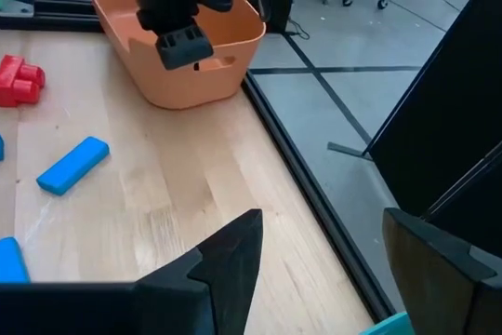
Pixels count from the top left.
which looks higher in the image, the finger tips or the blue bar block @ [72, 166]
the blue bar block @ [72, 166]

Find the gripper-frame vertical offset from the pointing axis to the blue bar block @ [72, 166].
down by 5.6 cm

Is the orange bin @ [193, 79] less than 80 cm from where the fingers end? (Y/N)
Y

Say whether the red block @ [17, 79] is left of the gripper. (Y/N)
Y

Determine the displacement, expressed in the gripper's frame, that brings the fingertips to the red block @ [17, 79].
left by 34.7 cm; up by 2.9 cm; forward by 28.1 cm

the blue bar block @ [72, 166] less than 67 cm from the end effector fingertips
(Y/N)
Y

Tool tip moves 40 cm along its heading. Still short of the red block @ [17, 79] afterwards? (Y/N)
N

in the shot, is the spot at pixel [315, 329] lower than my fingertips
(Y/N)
Y

